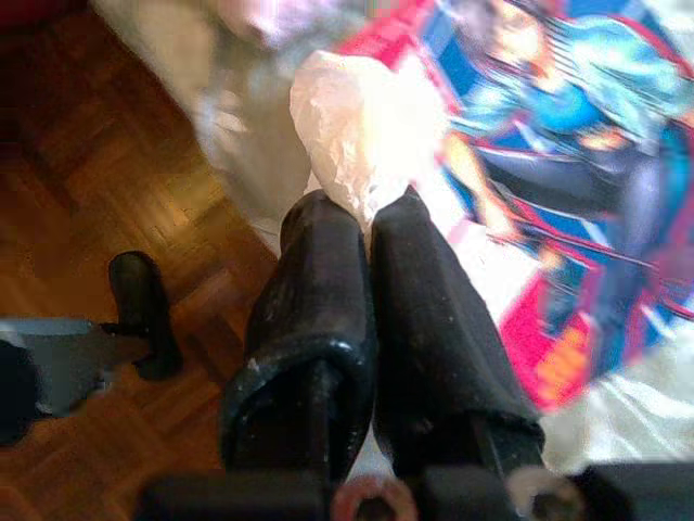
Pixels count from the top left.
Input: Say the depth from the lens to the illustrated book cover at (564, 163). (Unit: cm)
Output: 19.1 centimetres
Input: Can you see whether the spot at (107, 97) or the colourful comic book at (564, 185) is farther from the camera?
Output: the spot at (107, 97)
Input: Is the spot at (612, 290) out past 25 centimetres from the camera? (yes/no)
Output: no
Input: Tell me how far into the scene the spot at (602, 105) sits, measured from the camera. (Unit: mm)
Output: 189 millimetres
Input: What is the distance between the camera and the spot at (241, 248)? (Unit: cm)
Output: 65.8 centimetres
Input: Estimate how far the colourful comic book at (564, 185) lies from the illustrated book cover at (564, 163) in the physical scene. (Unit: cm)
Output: 0.9 centimetres
